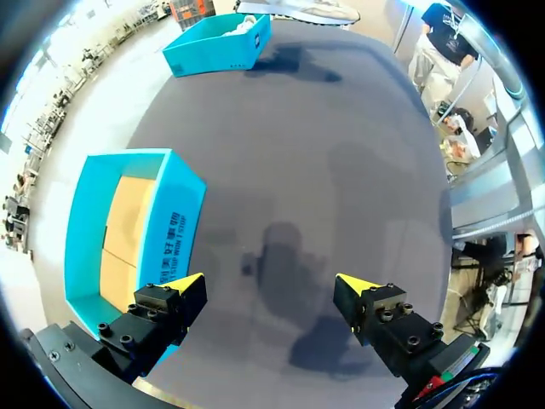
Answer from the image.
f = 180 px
<question>What's the depth to the spot at pixel (309, 67)? Answer in a sentence.</question>
<answer>Measured from the camera, the spot at pixel (309, 67) is 44.4 cm away.</answer>
<question>Between the spot at pixel (277, 116) and the spot at pixel (224, 302), which is nearer the lens? Answer in a sentence.</question>
<answer>In the depth comparison of the spot at pixel (224, 302) and the spot at pixel (277, 116), the closer one is the spot at pixel (224, 302).</answer>
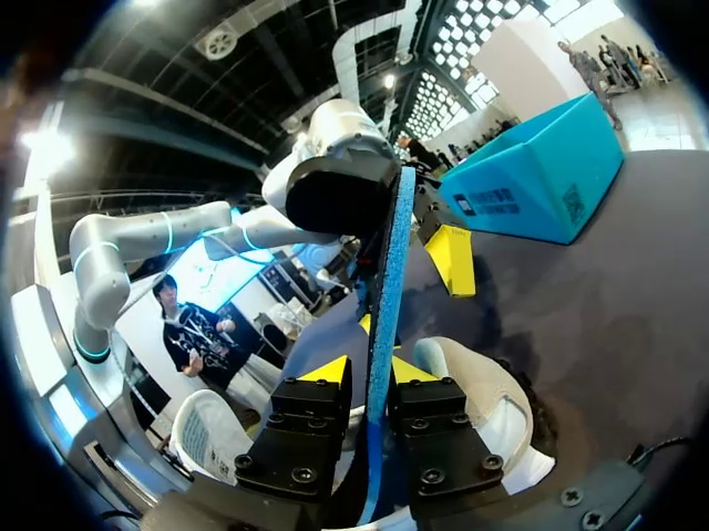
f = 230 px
<question>What's the depth to the spot at pixel (271, 106)? Answer in a sentence.</question>
<answer>Measured from the camera, the spot at pixel (271, 106) is 439.3 cm away.</answer>
<question>Between the spot at pixel (422, 96) and the spot at pixel (267, 367), which is nearer the lens? Answer in a sentence.</question>
<answer>In the depth comparison of the spot at pixel (267, 367) and the spot at pixel (422, 96), the closer one is the spot at pixel (267, 367).</answer>
